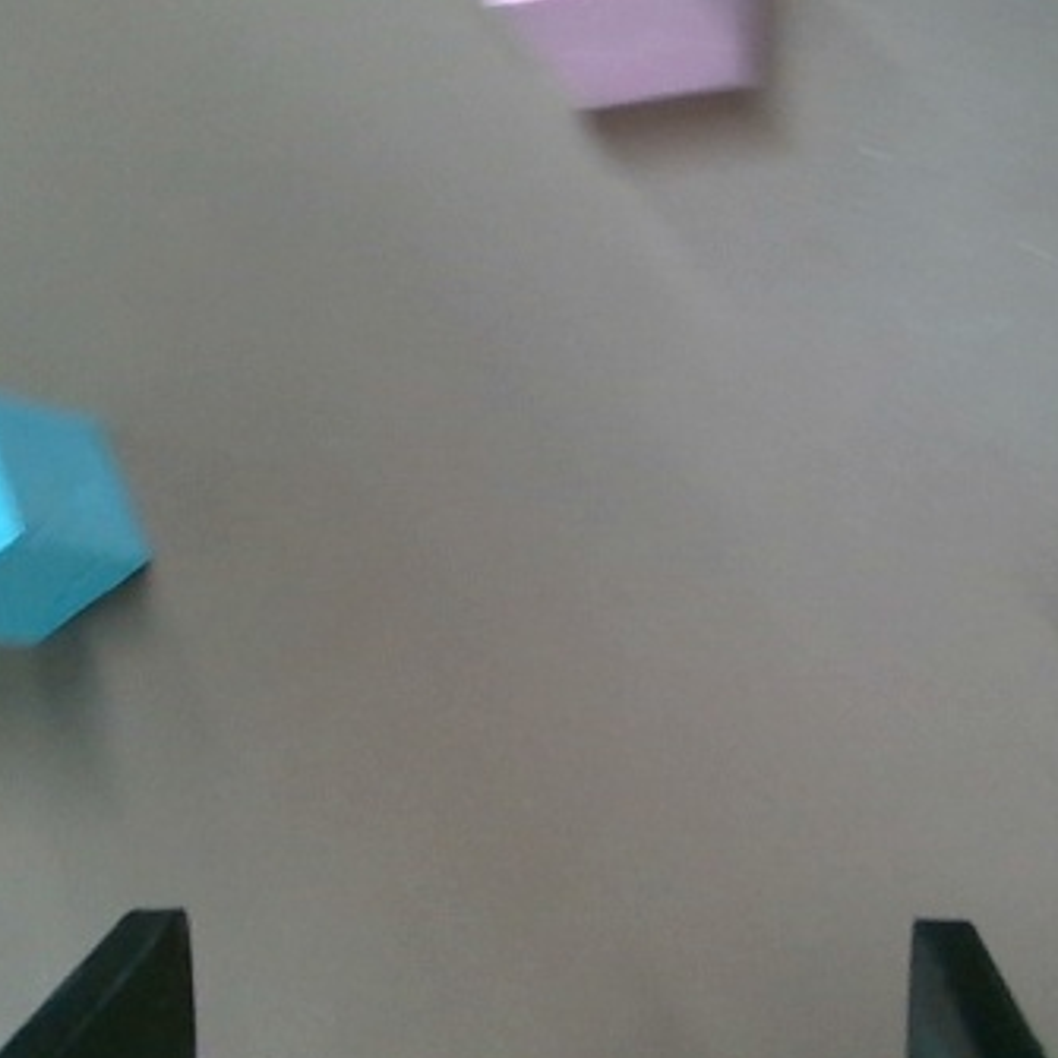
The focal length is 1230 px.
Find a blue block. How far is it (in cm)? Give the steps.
Location: (55, 535)
Endpoints: (23, 402), (52, 630)
Apparent size = sqrt((52 - 23)^2 + (630 - 402)^2) = 230 px
True size ≈ 8.2 cm
Distance from the camera = focal length * true size / apparent size = 1230 * 8.2 / 230 = 43.9 cm
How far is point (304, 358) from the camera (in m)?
0.432
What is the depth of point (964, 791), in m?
0.329
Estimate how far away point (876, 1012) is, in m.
0.328
